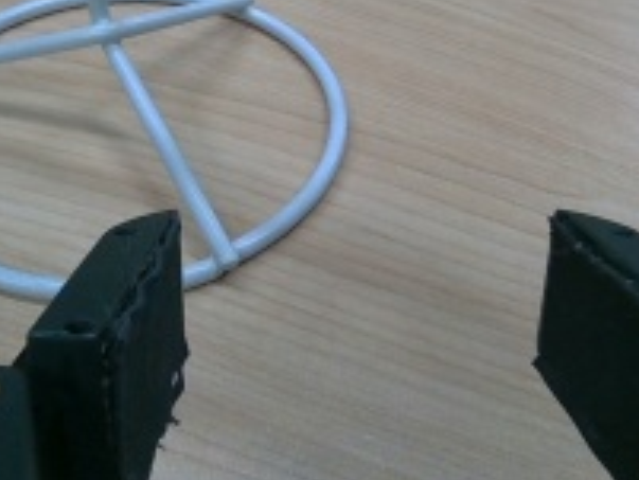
i need the depth for the point at (x=522, y=287)
Options: 18.2 cm | 39.7 cm | 86.6 cm | 8.3 cm

18.2 cm

What depth would a depth sensor at the camera report for the point at (x=624, y=65)?
Options: 67.8 cm | 41.0 cm | 15.0 cm | 24.8 cm

24.8 cm

Tell me which of the point at (x=519, y=185) and the point at (x=379, y=459) sits nearer to the lens.
Options: the point at (x=379, y=459) | the point at (x=519, y=185)

the point at (x=379, y=459)

Verify: the point at (x=46, y=61) has smaller depth from the camera than the point at (x=278, y=357).
Options: Yes | No

No

